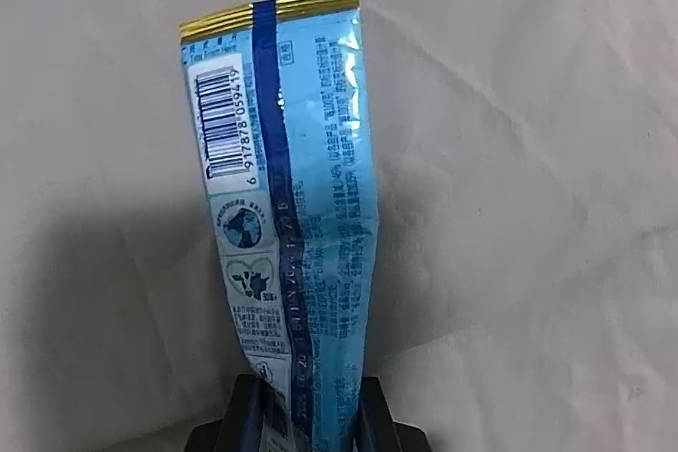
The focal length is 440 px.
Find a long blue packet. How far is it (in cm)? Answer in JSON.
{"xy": [274, 73], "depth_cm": 7.9}
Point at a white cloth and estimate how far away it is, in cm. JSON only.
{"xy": [613, 106], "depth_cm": 10.6}
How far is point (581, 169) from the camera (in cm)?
11.2
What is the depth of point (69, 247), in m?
0.128
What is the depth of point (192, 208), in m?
0.122
